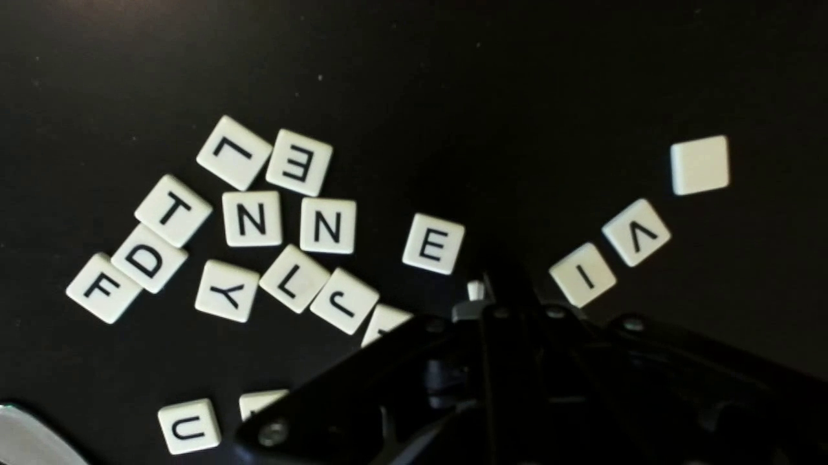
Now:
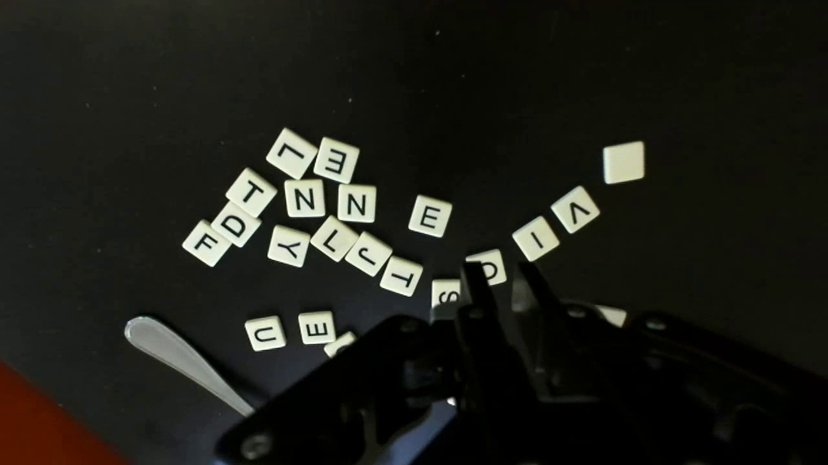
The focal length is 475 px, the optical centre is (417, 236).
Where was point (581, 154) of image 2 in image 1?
[642, 153]
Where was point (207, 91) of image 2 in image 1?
[112, 61]
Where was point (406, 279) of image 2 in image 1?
hidden
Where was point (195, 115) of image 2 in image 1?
[94, 97]
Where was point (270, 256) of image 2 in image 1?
[199, 306]
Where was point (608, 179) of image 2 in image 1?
[680, 189]
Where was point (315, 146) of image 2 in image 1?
[269, 141]
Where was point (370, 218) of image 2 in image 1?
[347, 247]
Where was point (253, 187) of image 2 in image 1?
[176, 202]
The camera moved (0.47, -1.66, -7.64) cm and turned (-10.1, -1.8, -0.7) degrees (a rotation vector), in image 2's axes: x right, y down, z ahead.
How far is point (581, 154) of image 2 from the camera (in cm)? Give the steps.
Match in image 1: (642, 153)
Lens distortion: small
With the camera's turn undone = (642, 153) rotated by (10.1, 1.8, 0.7) degrees = (674, 64)
Parallax in x = 674 - 581 = 93 px
Pixels from centre = 674 - 417 = 257 px
Depth = (focal length × move right - pixels from centre × move ahead) / parallax = (475 × 0.47 - 257 × (-7.64)) / 93 = (223.25 - (-1963.48)) / 93 = 2186.73 / 93 = 23.5 cm
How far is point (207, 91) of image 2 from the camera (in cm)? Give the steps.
Match in image 1: (112, 61)
Lens distortion: small
With the camera's turn undone = (112, 61) rotated by (10.1, 1.8, 0.7) degrees = (110, -41)
Parallax in y = -41 - 91 = -132 px
Pixels from centre = -41 - 236 = -277 px
Depth = (focal length × move down - pixels from centre × move ahead) / parallax = (475 × (-1.66) - (-277) × (-7.64)) / (-132) = (-788.5 - 2116.28) / (-132) = -2904.78 / (-132) = 22.0 cm
